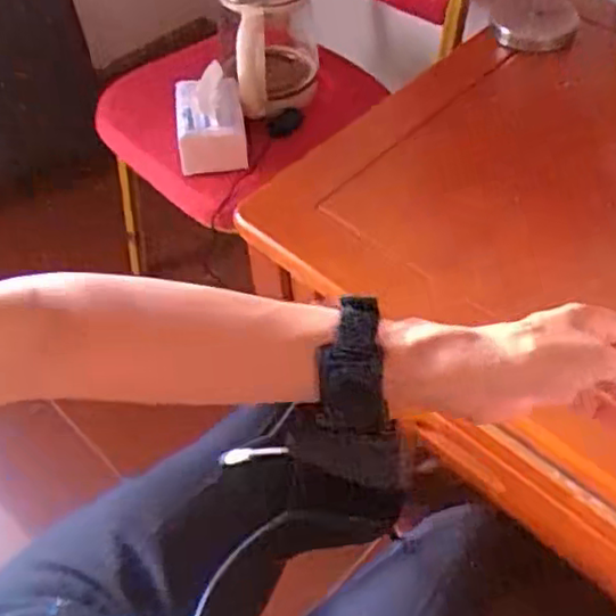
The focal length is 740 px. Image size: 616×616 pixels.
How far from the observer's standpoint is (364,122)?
2.992 ft

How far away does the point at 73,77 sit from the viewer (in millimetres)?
1075

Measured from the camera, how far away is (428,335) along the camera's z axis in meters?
0.407

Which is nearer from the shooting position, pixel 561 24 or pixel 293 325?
pixel 293 325

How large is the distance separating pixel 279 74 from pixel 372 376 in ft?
2.561

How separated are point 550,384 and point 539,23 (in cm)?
71.9

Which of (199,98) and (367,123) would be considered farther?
(199,98)

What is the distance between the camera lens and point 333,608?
0.627 metres

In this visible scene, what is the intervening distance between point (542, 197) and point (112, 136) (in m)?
0.598

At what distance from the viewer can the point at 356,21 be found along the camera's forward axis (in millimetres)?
1140

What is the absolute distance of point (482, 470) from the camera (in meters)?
0.723

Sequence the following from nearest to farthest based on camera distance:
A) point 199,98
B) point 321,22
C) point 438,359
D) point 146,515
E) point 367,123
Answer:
point 438,359 < point 146,515 < point 367,123 < point 199,98 < point 321,22

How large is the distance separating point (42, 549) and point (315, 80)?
2.546ft

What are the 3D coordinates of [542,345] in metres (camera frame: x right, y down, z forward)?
(0.126, 0.020, 0.397)

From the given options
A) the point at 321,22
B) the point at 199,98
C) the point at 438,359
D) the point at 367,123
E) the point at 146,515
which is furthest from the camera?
the point at 321,22

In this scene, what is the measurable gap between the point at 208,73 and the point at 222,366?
0.669 m

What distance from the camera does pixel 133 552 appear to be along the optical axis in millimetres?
611

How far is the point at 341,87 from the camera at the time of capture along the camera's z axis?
1127 mm

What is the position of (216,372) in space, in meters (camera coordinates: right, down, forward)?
(-0.051, 0.036, 0.425)

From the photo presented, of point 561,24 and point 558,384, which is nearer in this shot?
point 558,384

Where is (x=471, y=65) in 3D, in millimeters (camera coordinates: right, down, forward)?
(221, -328, 967)

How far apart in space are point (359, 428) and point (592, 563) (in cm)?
38.2

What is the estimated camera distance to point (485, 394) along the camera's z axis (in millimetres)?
416
